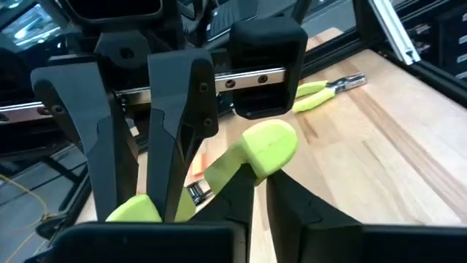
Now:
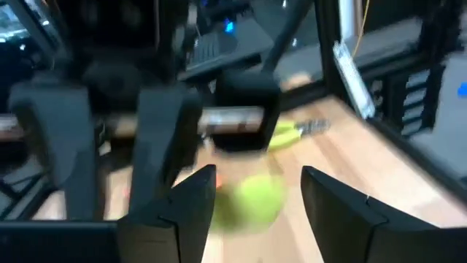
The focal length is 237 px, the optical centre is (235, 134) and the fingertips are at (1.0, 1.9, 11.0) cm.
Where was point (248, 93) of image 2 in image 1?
[264, 41]
